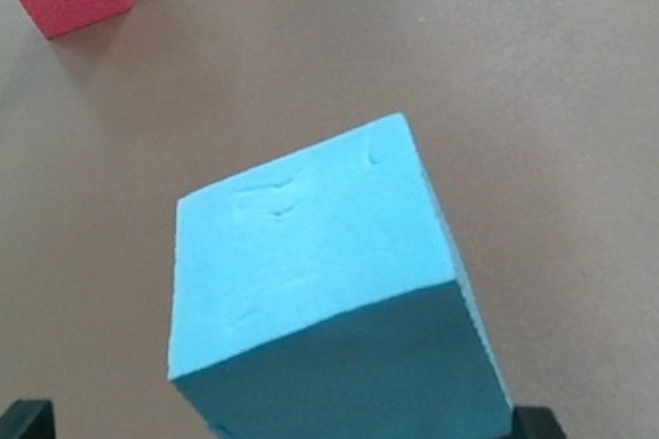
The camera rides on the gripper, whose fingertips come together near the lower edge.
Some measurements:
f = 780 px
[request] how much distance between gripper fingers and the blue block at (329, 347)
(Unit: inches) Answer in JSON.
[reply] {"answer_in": 0.8}
